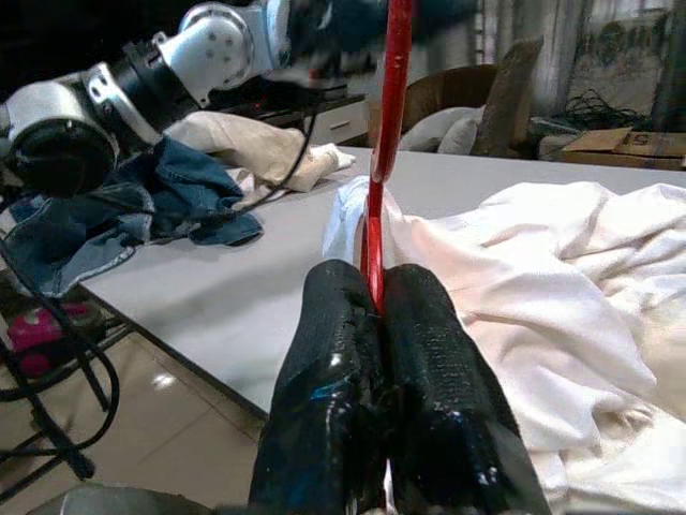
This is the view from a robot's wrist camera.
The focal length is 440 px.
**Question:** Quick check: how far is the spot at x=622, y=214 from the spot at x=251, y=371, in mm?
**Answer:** about 331 millimetres

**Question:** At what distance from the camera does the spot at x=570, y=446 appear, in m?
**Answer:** about 0.224 metres

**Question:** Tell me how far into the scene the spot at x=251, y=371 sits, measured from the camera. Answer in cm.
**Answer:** about 37.8 centimetres

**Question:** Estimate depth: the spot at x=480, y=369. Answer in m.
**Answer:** about 0.063 metres

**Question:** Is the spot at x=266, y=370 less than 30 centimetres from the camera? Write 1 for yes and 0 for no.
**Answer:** 0

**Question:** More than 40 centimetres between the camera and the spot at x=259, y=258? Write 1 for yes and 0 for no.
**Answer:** 1

